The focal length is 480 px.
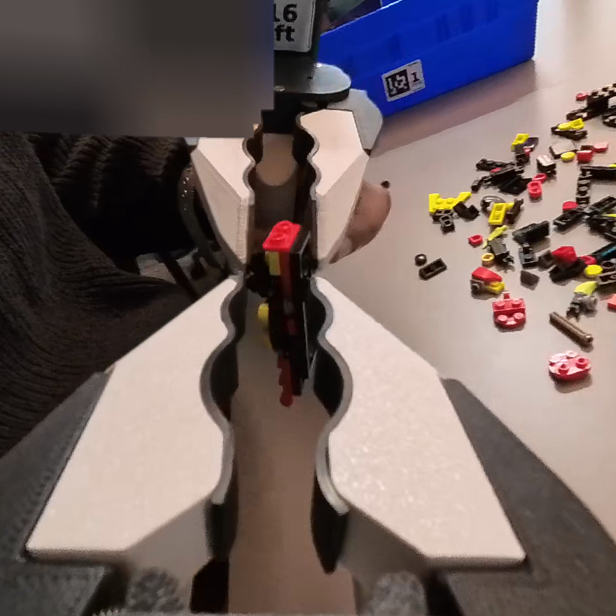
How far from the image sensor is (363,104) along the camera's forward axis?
0.788 feet

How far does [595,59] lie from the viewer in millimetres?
472

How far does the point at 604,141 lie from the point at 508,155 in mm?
64

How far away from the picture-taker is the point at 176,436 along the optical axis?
0.079 metres

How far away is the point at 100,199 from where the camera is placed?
37.7cm

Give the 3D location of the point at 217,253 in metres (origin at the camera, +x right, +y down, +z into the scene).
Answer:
(-0.067, -0.039, 0.353)

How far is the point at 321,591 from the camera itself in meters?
0.197

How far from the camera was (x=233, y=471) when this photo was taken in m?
0.076

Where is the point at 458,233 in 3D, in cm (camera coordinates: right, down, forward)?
(10.4, -5.1, 34.7)

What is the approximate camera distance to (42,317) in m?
0.257

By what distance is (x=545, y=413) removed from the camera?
0.226 m

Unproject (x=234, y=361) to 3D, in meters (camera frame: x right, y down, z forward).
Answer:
(-0.016, 0.012, 0.105)

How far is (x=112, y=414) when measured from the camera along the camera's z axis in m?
0.082
